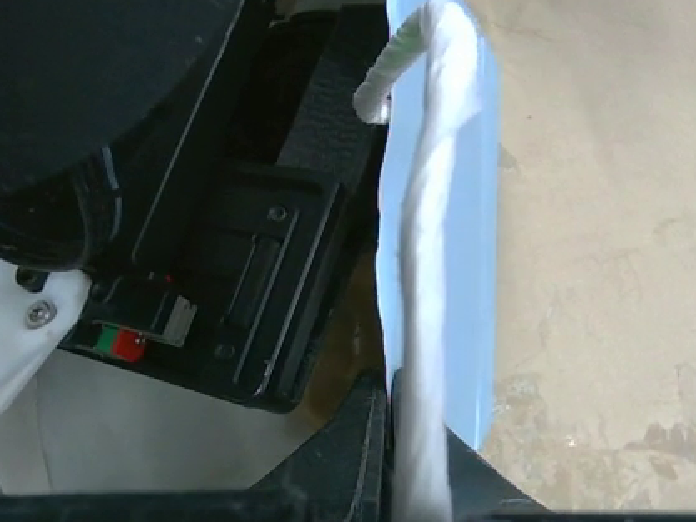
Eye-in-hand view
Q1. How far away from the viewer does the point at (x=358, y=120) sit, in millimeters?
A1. 154 mm

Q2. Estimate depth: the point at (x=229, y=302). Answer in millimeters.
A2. 138 mm

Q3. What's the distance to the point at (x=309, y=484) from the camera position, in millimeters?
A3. 82 mm

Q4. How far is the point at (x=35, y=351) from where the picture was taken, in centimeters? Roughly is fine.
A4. 13 cm

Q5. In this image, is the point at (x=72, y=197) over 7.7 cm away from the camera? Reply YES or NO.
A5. YES

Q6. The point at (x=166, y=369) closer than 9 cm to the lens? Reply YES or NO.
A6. NO

